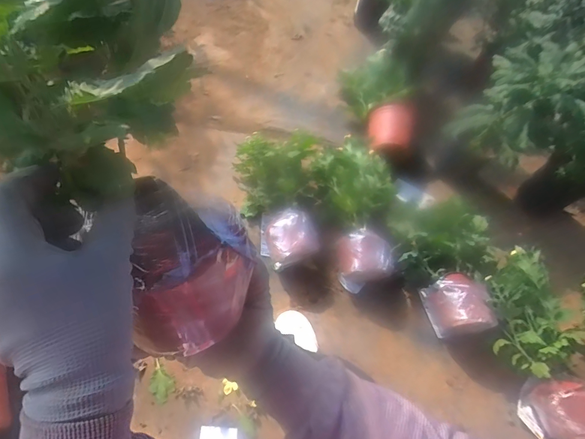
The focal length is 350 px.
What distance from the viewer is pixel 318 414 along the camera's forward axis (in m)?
0.308

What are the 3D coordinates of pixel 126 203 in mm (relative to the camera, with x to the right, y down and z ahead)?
(-109, -11, 221)

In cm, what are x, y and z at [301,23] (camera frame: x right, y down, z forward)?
(3.2, -83.7, 150.7)

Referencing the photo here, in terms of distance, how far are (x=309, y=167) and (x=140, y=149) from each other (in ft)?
1.860

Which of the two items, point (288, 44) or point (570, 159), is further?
point (288, 44)

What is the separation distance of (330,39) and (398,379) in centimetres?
139.2

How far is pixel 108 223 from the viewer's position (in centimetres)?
20.5

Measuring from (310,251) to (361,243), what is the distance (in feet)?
0.425

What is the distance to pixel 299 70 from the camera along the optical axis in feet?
4.751

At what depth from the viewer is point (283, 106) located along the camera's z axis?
1.353 meters

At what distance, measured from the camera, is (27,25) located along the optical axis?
0.563 feet

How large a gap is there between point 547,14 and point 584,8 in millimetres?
104

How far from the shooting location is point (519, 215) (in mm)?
1254

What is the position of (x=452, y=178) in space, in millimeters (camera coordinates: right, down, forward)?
(620, -161, 1442)

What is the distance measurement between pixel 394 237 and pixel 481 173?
0.545 m

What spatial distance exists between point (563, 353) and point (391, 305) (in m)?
0.350

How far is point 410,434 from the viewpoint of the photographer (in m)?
0.305

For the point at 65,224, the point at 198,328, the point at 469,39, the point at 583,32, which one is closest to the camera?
the point at 65,224

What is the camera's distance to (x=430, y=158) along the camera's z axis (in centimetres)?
125.6

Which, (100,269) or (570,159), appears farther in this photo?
(570,159)

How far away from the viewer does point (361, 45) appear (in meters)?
1.529

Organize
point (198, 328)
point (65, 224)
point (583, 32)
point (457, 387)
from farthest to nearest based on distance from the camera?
1. point (583, 32)
2. point (457, 387)
3. point (198, 328)
4. point (65, 224)

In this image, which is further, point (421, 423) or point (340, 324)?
point (340, 324)
